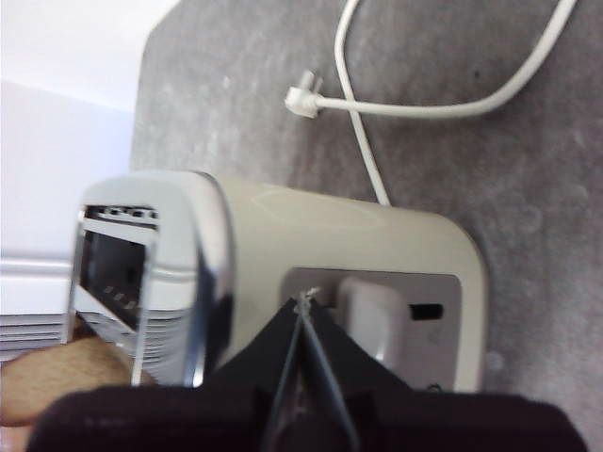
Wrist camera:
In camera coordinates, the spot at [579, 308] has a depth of 207 mm.
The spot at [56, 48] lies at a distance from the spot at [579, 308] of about 1052 mm.
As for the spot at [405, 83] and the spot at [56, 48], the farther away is the spot at [56, 48].
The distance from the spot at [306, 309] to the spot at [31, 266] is 1236 mm.
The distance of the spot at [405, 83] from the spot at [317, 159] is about 119 mm.
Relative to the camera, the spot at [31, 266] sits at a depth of 1117 mm.
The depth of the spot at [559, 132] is 221 mm.
